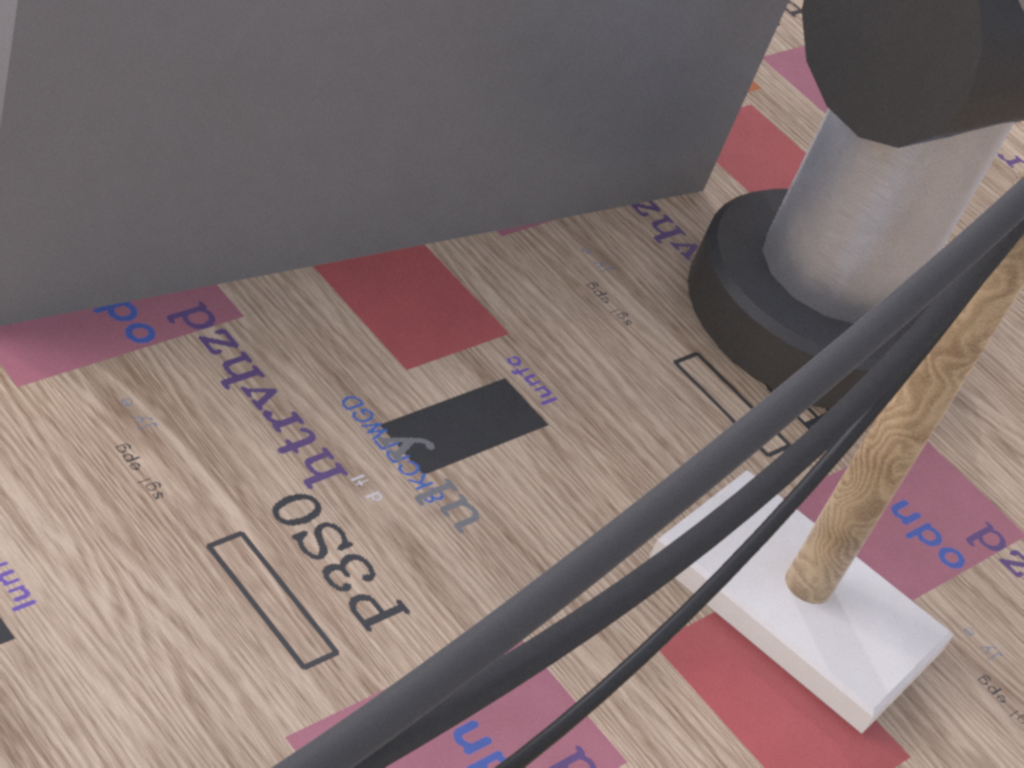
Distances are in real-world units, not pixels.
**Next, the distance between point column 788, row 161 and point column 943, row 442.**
0.210 meters

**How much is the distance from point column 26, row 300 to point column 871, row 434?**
0.347 meters

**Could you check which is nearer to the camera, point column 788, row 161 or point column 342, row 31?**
point column 342, row 31

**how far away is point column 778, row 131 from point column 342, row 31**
0.366 meters

